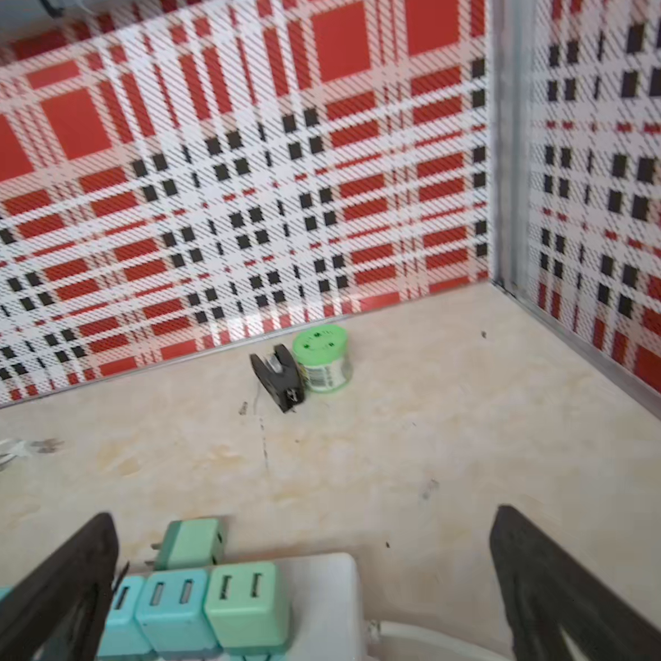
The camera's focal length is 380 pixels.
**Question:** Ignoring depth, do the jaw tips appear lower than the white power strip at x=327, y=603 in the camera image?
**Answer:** No.

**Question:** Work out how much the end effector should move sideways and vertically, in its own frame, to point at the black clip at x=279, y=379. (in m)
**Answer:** 0.020m left, 0.175m down.

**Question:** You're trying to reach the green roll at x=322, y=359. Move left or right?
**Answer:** Right.

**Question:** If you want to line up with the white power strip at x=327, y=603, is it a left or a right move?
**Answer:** Right.

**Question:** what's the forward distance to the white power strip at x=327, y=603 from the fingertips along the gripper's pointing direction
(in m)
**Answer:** 0.073m.

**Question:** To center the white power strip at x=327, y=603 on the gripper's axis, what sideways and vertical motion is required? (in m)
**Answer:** 0.019m right, 0.165m down.

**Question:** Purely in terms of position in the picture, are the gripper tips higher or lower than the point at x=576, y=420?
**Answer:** Lower.

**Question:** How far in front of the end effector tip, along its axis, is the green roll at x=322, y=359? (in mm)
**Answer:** 304mm.

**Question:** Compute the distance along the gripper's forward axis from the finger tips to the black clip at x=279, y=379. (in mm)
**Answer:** 312mm.

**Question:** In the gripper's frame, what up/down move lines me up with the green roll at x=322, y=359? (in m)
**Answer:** 0.144m down.

